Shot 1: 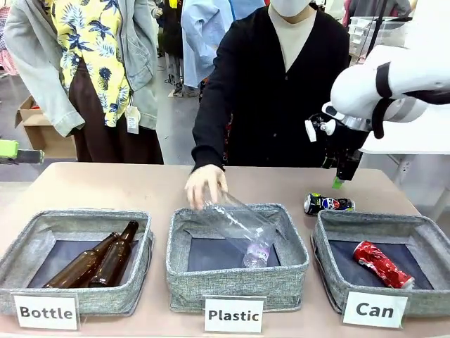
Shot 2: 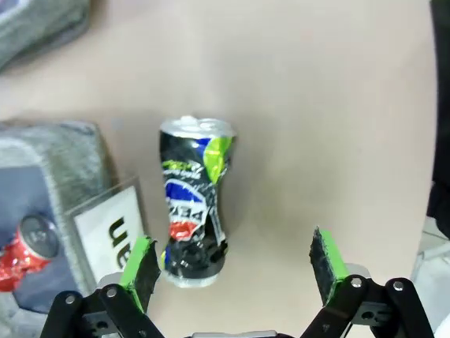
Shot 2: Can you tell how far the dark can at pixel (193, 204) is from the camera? 21 cm
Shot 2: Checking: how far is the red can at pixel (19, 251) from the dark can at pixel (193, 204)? 18 cm
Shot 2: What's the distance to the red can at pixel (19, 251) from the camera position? 22 cm
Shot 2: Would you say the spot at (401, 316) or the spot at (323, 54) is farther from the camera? the spot at (323, 54)
